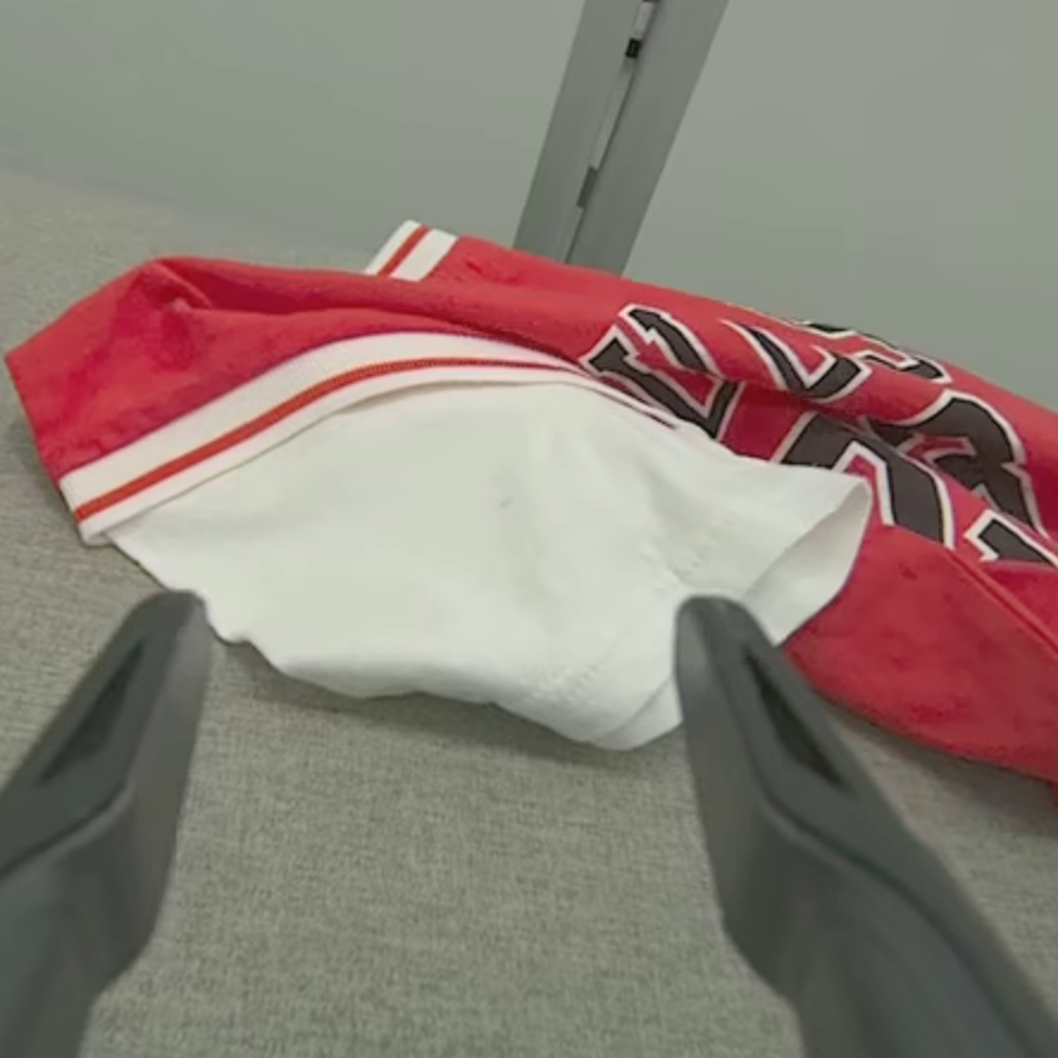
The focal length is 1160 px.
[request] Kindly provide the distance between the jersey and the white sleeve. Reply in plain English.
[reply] The estimated distance from the white sleeve to the jersey is 112 millimeters.
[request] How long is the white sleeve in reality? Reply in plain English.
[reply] The object referred to as the white sleeve is roughly 135 millimeters long.
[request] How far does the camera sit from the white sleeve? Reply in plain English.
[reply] The distance from the camera to the white sleeve comes out to 244 millimeters.
